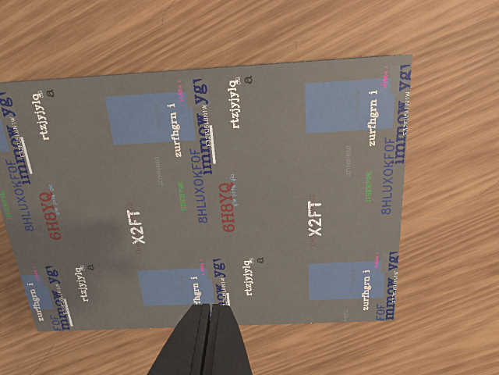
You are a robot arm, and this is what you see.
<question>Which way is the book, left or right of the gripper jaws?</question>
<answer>left</answer>
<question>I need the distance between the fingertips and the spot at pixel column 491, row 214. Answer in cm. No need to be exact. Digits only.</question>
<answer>19</answer>
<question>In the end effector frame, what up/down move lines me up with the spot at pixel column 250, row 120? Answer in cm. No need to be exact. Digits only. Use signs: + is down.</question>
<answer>-4</answer>
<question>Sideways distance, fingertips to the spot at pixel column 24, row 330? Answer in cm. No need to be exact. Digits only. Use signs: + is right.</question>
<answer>-14</answer>
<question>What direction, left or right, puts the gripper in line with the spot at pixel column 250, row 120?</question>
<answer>right</answer>
